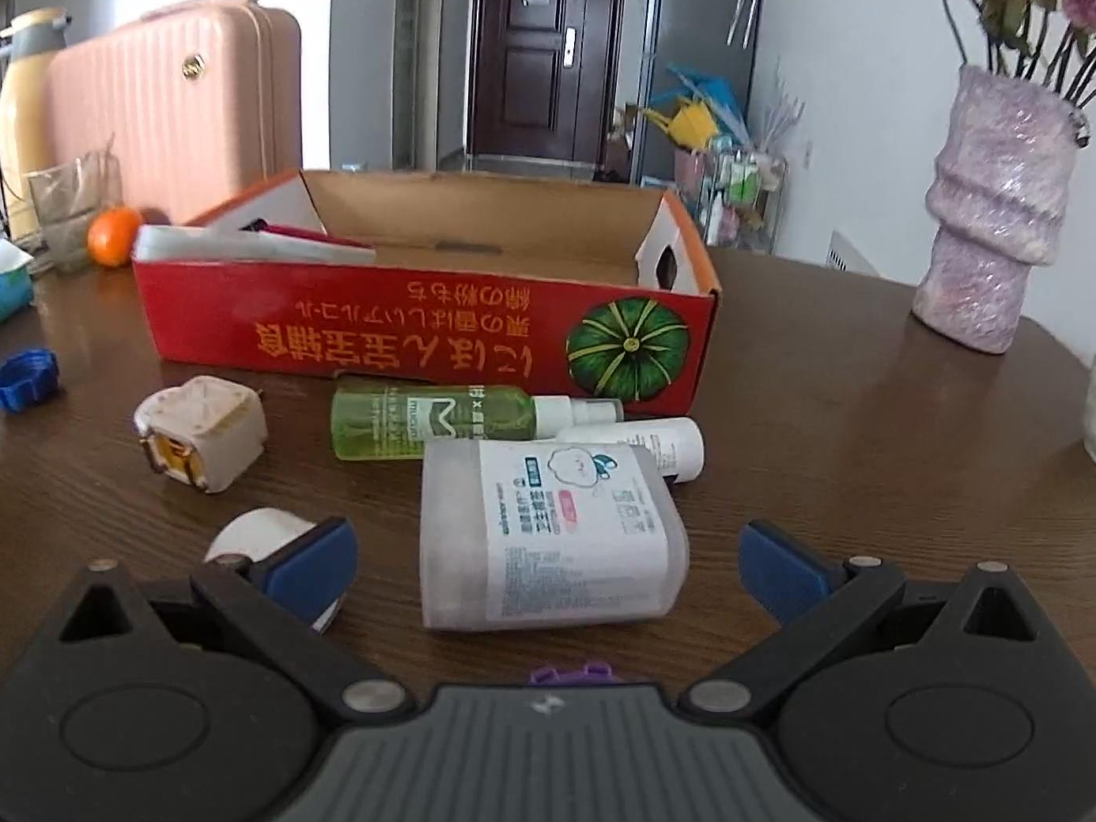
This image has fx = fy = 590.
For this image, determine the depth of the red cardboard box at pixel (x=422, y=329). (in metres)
0.29 m
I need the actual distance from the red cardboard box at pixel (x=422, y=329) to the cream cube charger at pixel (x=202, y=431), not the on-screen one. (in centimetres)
12 cm
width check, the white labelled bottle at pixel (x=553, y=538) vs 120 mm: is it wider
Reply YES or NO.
NO
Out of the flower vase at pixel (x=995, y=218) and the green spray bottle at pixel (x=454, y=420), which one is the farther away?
The flower vase
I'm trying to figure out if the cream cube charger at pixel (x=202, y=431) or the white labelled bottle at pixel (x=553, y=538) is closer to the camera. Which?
The white labelled bottle
